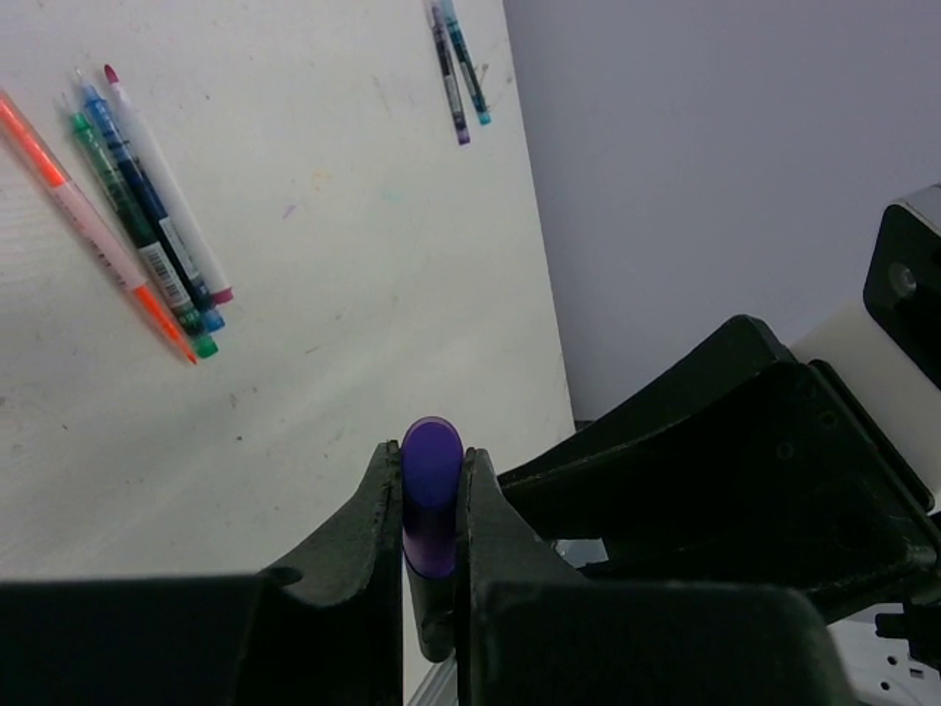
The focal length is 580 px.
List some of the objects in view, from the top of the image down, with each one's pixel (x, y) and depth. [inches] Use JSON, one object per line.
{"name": "blue pen", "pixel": [458, 40], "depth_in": 20.0}
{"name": "purple pen", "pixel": [455, 103], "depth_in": 19.7}
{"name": "white marker", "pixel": [130, 119], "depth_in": 9.8}
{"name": "green pen", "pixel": [113, 186], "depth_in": 9.6}
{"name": "blue pen", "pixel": [143, 190], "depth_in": 9.9}
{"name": "orange marker", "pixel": [84, 218], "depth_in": 9.1}

